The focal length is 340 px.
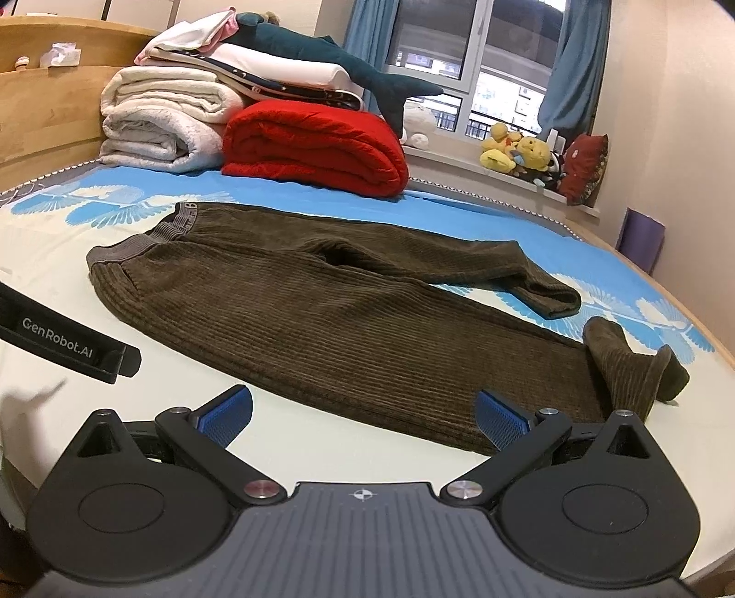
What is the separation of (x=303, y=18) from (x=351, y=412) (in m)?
1.593

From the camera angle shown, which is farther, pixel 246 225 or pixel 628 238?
pixel 628 238

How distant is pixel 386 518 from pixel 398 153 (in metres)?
1.026

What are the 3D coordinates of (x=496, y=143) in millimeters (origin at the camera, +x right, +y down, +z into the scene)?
(638, -815, 1448)

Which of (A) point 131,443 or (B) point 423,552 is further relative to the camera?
(A) point 131,443

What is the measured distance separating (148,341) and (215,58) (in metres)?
1.128

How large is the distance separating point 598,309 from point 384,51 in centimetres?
191.9

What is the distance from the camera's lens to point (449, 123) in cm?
204.4

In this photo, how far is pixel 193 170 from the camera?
975mm

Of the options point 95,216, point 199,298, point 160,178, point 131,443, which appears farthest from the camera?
point 160,178

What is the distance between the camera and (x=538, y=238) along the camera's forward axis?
3.311ft

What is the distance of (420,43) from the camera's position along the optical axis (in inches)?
68.90

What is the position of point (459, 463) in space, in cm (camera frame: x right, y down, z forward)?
(7.5, 12.2, 24.9)

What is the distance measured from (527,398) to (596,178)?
150.4 cm

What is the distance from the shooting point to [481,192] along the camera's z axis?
1391 millimetres

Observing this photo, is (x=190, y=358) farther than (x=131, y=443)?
Yes

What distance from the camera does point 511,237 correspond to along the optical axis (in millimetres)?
931

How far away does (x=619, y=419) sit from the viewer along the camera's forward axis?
74mm

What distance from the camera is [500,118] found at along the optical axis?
1939mm

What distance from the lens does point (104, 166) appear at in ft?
3.001

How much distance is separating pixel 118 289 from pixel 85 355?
0.889 feet

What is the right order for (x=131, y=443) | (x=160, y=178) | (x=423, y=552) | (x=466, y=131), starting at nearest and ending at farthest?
(x=423, y=552), (x=131, y=443), (x=160, y=178), (x=466, y=131)

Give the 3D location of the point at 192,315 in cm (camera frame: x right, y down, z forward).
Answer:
(-17.9, 0.5, 32.4)
